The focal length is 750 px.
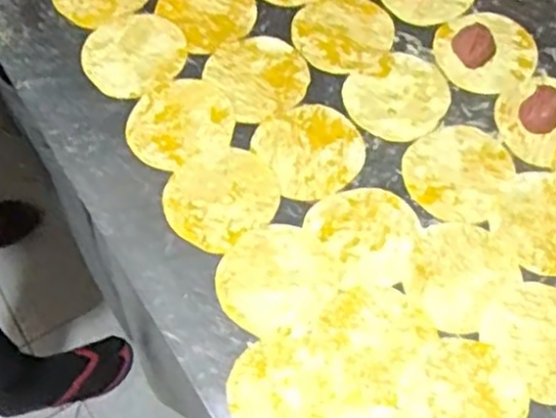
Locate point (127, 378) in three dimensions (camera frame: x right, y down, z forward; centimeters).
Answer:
(-26.1, 29.4, 131.5)

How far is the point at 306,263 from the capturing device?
53.9cm

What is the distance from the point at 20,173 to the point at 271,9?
0.89 m

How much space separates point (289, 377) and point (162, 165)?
0.19m

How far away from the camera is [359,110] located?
0.60 meters

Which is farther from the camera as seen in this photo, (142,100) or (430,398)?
(142,100)

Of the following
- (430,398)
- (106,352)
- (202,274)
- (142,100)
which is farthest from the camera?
(106,352)

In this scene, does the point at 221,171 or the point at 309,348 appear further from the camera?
the point at 221,171

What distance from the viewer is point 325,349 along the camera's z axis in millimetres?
505

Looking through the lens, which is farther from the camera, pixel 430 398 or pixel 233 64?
pixel 233 64

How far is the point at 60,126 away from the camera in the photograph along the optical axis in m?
0.59

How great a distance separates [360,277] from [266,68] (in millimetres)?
199

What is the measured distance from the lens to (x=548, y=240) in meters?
0.54

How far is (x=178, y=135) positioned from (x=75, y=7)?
0.16 meters

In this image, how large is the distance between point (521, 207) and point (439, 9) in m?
0.20

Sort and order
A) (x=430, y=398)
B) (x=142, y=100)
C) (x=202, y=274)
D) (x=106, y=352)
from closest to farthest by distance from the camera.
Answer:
1. (x=430, y=398)
2. (x=202, y=274)
3. (x=142, y=100)
4. (x=106, y=352)

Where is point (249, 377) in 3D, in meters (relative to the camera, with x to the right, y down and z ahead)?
(-0.019, 0.112, 0.498)

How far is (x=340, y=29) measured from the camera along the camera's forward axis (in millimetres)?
638

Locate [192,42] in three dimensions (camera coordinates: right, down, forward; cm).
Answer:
(-7.1, -13.8, 63.7)

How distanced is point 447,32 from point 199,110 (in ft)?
0.71

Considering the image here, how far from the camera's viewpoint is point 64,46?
2.079 feet

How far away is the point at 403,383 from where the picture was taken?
19.38 inches

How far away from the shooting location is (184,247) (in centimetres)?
54.3
